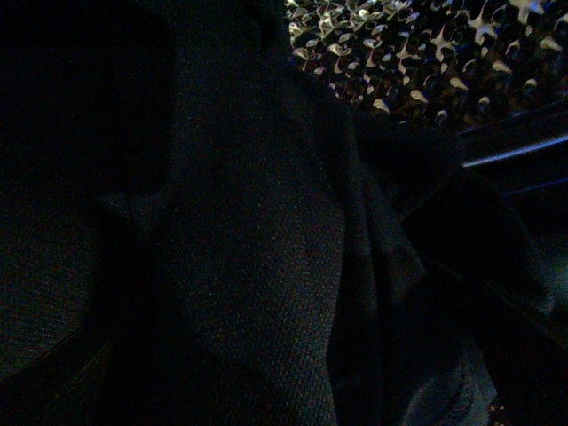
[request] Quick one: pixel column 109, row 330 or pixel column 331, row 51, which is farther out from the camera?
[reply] Pixel column 331, row 51
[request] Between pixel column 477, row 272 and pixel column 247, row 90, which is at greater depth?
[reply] Pixel column 477, row 272
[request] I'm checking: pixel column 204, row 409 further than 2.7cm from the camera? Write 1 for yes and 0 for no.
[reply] 1
